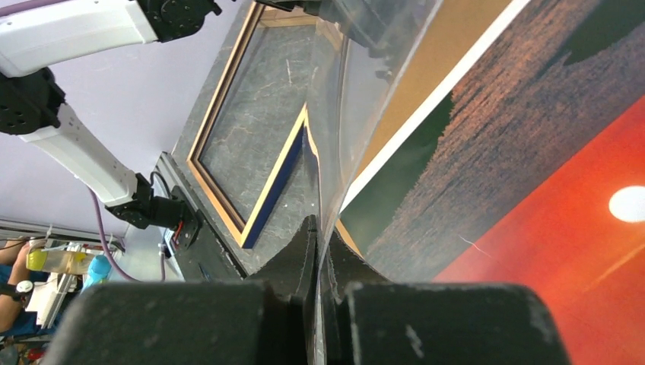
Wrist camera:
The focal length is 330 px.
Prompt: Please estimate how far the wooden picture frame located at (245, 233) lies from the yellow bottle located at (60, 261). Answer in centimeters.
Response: 91.1 centimeters

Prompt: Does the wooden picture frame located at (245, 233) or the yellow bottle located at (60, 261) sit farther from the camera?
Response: the yellow bottle

